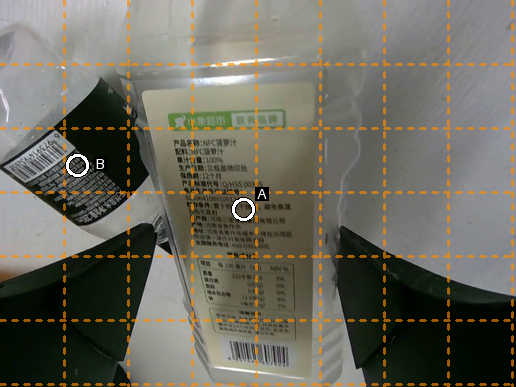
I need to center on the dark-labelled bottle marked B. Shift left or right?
From what I can see, left.
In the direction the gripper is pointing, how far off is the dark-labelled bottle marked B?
Roughly 1.1 cm ahead of the tips.
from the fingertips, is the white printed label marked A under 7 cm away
yes
